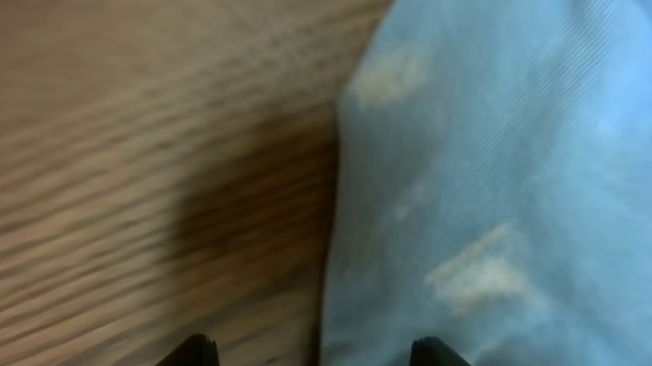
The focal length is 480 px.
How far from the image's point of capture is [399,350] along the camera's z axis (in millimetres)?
117

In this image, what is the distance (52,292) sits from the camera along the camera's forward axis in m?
0.121

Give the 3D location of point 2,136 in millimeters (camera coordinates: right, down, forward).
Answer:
(-82, -12, 117)

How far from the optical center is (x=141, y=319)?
0.123 m

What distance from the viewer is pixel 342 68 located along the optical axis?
0.396ft

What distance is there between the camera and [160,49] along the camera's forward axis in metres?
0.117

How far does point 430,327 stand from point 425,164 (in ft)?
0.130

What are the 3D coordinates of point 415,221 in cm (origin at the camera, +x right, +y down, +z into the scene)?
(2.2, 0.9, 11.7)

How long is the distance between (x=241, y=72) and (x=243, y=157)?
2.1cm

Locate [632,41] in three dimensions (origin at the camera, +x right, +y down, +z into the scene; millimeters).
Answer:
(77, -35, 121)

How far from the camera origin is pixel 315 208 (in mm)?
124

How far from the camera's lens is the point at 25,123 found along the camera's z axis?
117 mm

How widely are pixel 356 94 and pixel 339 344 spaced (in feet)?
0.211

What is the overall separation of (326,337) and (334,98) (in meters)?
0.062

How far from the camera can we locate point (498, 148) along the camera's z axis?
0.117m

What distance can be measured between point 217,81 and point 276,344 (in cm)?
7.1

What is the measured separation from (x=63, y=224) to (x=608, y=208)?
5.30 inches

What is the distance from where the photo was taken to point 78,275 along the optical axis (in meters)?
0.121
